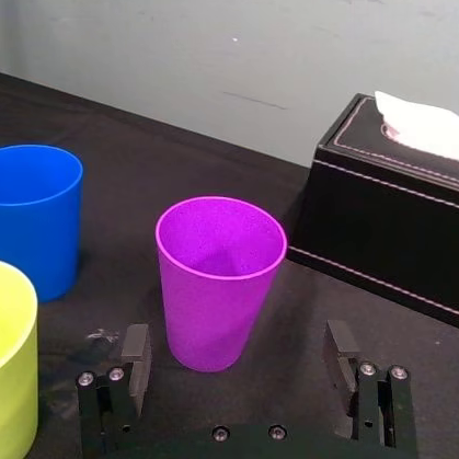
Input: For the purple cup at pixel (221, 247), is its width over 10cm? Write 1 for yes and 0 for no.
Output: 0
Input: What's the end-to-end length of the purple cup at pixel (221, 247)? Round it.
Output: 9cm
